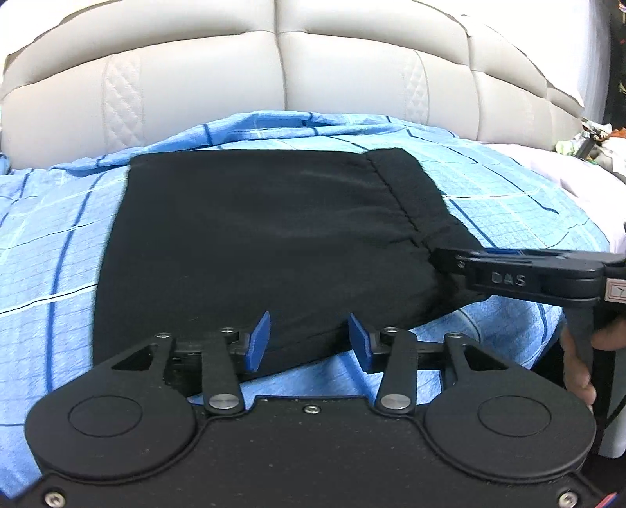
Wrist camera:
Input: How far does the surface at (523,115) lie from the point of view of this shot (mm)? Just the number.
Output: 834
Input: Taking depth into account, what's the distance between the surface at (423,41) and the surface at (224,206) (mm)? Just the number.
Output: 750
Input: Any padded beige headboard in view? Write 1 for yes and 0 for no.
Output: 1
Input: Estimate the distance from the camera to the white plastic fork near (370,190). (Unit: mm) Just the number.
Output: Can't see any white plastic fork.
